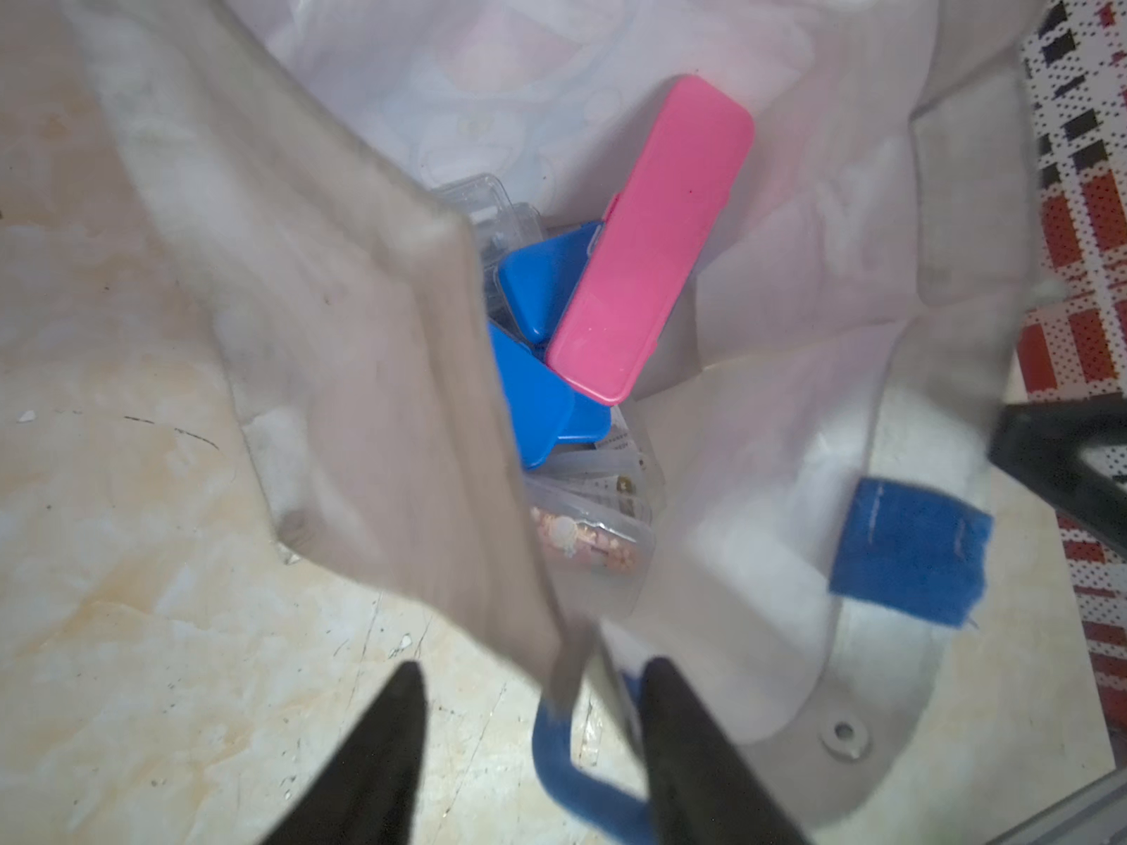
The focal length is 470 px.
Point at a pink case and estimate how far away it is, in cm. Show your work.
Pixel: (671, 201)
Endpoints: (603, 217), (695, 262)
Size in pixels = √((695 - 603)² + (262 - 217)²) = 102 px
Physical size ≈ 5.2 cm
Depth = focal length × physical size / size in pixels = 470 × 5.2 / 102 = 24.0 cm
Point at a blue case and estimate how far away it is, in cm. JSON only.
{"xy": [539, 271], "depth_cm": 25.7}
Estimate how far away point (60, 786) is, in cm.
22.6
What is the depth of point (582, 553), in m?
0.233
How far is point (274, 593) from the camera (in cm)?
26.3
